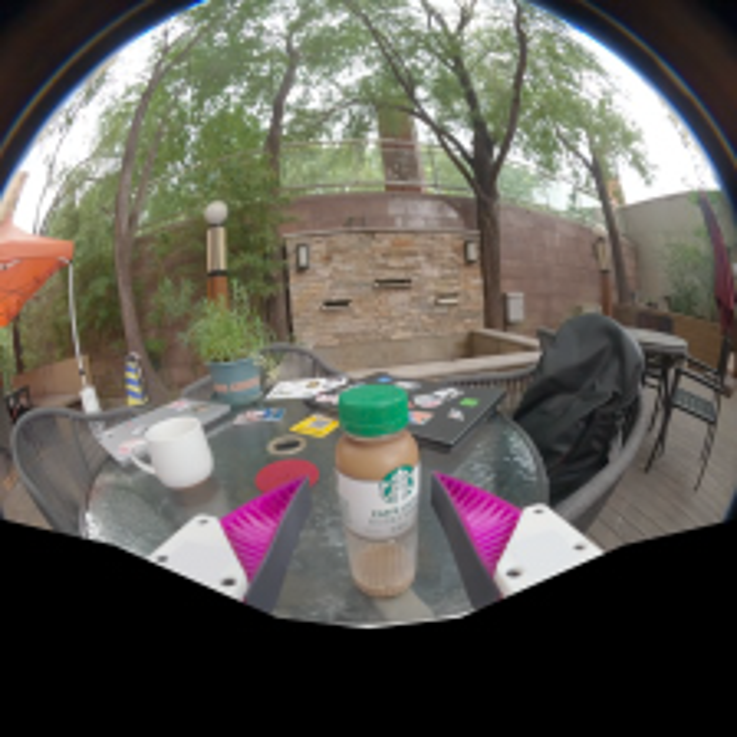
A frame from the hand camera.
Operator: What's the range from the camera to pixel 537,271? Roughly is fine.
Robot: I'd say 3.8 metres.
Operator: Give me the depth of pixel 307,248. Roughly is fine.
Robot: Looks like 3.2 metres.
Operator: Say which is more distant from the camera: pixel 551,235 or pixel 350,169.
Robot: The more distant is pixel 551,235.
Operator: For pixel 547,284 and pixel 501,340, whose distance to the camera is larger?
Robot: Pixel 547,284, I'd say.
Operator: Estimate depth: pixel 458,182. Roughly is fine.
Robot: Pixel 458,182 sits about 3.4 metres away.
